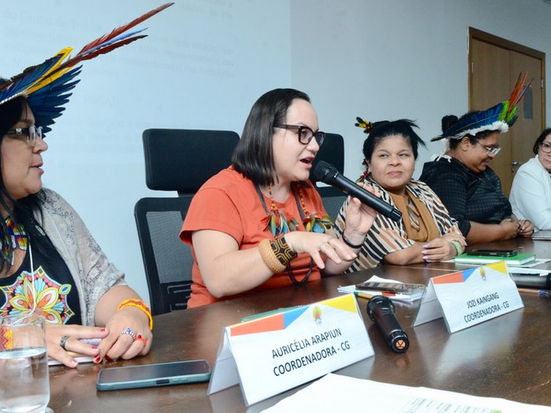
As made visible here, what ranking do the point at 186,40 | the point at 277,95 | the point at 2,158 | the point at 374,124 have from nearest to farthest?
the point at 2,158
the point at 277,95
the point at 374,124
the point at 186,40

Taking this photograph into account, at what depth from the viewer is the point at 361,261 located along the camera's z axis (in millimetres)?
2126

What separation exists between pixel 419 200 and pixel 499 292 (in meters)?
1.19

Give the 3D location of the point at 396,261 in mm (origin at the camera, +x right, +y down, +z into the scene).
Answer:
(405, 186, 1951)

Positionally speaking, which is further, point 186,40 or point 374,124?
point 186,40

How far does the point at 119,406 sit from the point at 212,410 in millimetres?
120

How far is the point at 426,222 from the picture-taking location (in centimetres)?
231

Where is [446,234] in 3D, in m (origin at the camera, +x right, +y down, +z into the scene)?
(0.62, 0.10, 2.12)

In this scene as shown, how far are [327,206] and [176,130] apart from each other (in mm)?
828

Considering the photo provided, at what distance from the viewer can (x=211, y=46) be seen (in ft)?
10.2

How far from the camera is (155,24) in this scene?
2862mm

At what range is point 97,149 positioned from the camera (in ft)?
8.71

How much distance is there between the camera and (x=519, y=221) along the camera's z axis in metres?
2.97

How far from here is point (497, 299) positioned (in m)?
1.18

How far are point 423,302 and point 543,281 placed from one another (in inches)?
19.5

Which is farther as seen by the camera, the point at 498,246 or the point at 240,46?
the point at 240,46

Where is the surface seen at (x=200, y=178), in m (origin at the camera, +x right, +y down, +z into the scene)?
(-0.25, -0.09, 1.90)

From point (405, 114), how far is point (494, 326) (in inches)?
150

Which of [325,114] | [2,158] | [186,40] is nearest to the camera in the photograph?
[2,158]

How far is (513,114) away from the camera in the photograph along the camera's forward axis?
3.20m

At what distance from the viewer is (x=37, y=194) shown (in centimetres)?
140

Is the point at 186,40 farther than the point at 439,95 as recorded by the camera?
No

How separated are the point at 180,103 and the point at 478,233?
1.59m
